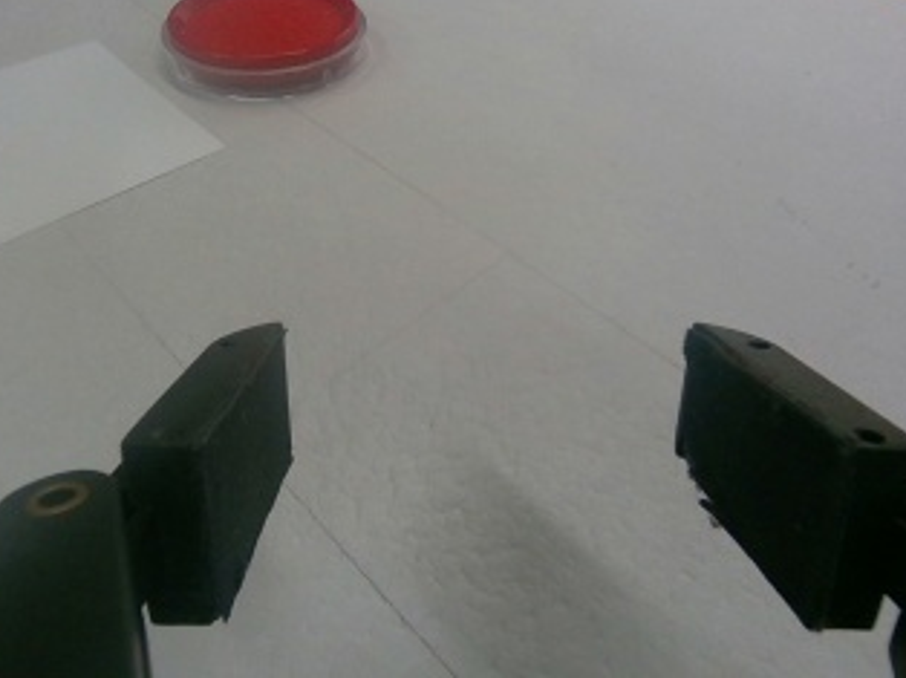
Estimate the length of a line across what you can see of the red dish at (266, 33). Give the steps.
Real size ≈ 7.3 cm
Opposite edges: (165, 41), (362, 41)
Size in the image = 362 - 165 = 197 px
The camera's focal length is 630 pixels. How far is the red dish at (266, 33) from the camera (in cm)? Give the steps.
Depth = focal length × real size / size in the image = 630 × 7.3 / 197 = 23.3 cm
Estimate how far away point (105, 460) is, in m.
0.138
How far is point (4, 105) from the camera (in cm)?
22.8
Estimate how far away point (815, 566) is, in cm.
6.9
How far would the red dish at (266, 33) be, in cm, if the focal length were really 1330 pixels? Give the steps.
Depth = focal length × real size / size in the image = 1330 × 7.3 / 197 = 49.3 cm
